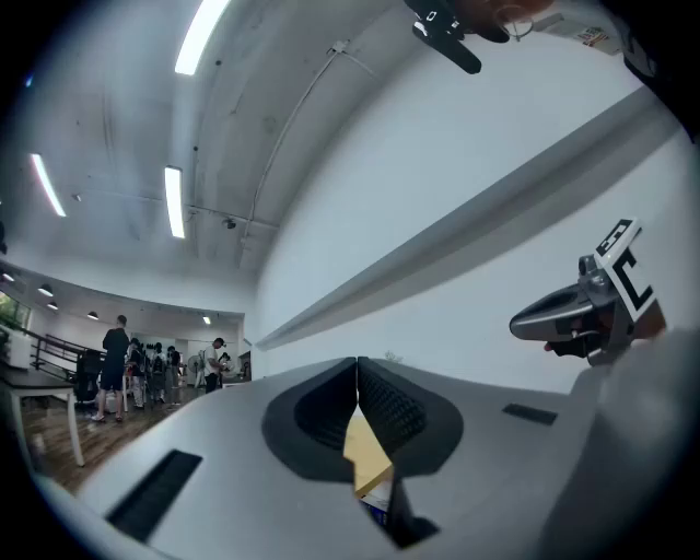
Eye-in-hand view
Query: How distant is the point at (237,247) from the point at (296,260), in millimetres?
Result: ~2175 mm
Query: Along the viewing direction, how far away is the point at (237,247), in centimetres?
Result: 275.1 cm.
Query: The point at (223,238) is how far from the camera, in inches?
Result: Close to 96.5 in.
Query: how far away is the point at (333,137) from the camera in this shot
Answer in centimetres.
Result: The depth is 143.4 cm.
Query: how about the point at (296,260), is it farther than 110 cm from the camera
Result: yes
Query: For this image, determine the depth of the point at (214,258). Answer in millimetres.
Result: 2854 mm or so.
